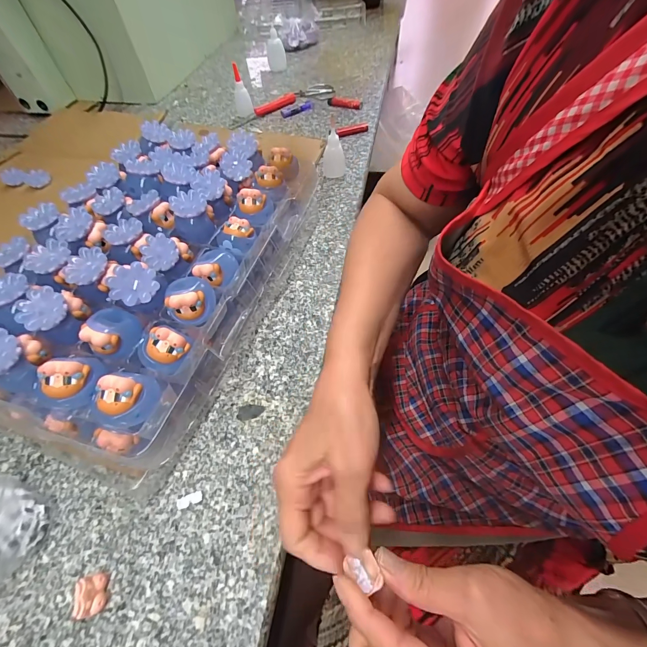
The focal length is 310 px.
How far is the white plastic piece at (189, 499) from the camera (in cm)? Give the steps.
Edges: (176, 506), (202, 494)
Physical size ≈ 2.4 cm
Apparent size = √((202 - 176)² + (506 - 494)²) = 29 px
Distance = focal length × physical size / apparent size = 310 × 2.4 / 29 = 25.7 cm
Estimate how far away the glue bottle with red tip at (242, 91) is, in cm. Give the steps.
Edges: (233, 61), (247, 118)
Physical size ≈ 12.1 cm
Apparent size = √((247 - 233)² + (118 - 61)²) = 59 px
Distance = focal length × physical size / apparent size = 310 × 12.1 / 59 = 63.6 cm
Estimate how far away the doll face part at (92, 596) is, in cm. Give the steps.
Edges: (89, 574), (89, 617)
Physical size ≈ 3.1 cm
Apparent size = 617 - 574 = 43 px
Distance = focal length × physical size / apparent size = 310 × 3.1 / 43 = 22.3 cm
